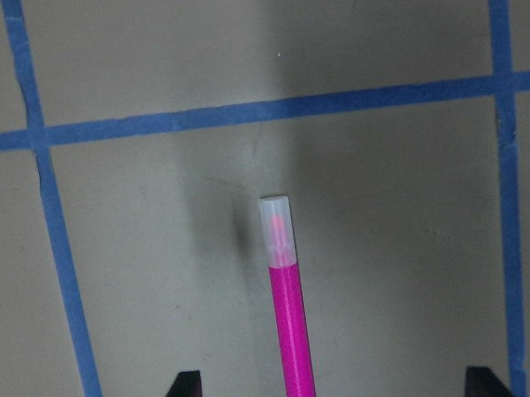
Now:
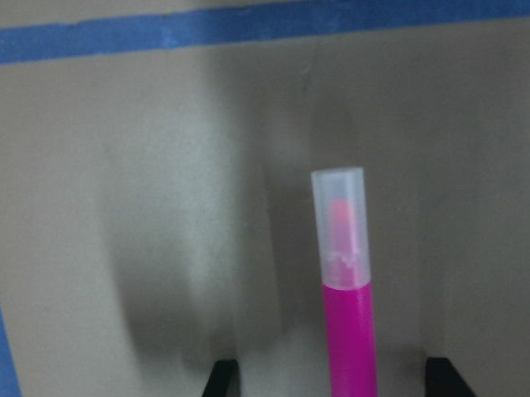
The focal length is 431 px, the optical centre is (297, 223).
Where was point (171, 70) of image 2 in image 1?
[177, 142]
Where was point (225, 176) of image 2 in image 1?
[209, 202]
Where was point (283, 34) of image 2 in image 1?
[240, 121]
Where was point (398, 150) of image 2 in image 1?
[310, 185]
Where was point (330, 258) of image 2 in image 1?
[270, 250]
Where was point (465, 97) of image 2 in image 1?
[348, 154]
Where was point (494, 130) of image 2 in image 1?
[367, 173]
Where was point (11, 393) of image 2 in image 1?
[83, 334]
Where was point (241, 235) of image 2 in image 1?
[219, 237]
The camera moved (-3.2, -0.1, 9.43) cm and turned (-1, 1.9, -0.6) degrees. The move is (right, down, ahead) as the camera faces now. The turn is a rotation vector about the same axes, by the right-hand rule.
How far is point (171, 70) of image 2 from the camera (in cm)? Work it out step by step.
Match in image 1: (177, 142)
Lens distortion: small
With the camera's turn undone = (177, 142) rotated by (1, -1.9, 0.6) degrees = (162, 132)
Shift in y = 132 - 70 = 62 px
Pixels from centre = 132 - 223 = -91 px
Depth = (focal length * move down - pixels from centre * move ahead) / shift = (431 * (-0.1) - (-91) * 9.43) / 62 = (-43.1 - (-858.13)) / 62 = 815.03 / 62 = 13.1 cm
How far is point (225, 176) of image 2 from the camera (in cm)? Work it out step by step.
Match in image 1: (209, 202)
Lens distortion: small
With the camera's turn undone = (209, 202) rotated by (1, -1.9, 0.6) degrees = (194, 193)
Shift in x = 194 - 225 = -31 px
Pixels from centre = 194 - 297 = -103 px
Depth = (focal length * move right - pixels from centre * move ahead) / shift = (431 * (-3.2) - (-103) * 9.43) / (-31) = (-1379.2 - (-971.29)) / (-31) = -407.91 / (-31) = 13.2 cm
